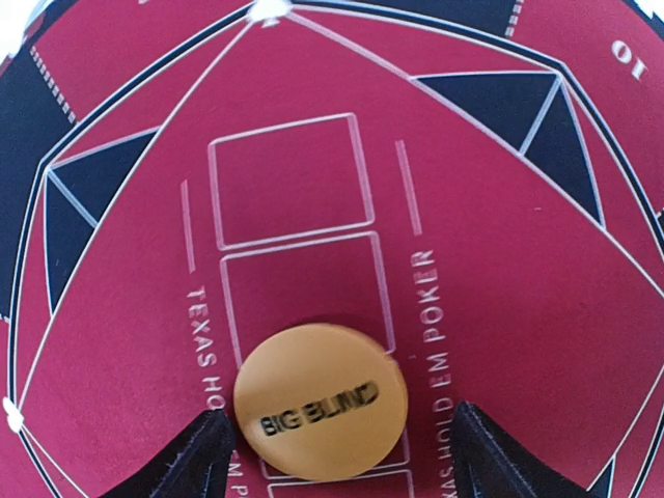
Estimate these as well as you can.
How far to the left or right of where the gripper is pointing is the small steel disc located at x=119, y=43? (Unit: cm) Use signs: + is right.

no small steel disc visible

